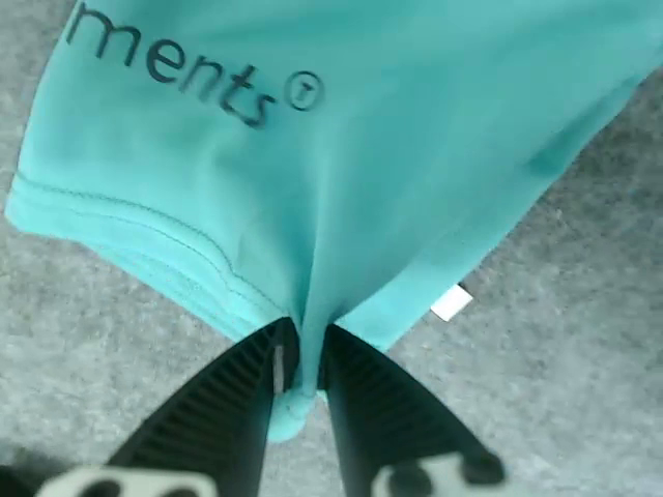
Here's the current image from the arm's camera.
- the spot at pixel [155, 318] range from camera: 183 millimetres
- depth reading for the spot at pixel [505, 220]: 154 millimetres
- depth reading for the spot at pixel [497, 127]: 143 millimetres
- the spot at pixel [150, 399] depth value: 196 millimetres
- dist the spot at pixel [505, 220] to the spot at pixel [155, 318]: 134 millimetres
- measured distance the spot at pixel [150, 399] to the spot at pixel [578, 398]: 175 millimetres
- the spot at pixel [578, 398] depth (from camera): 189 millimetres
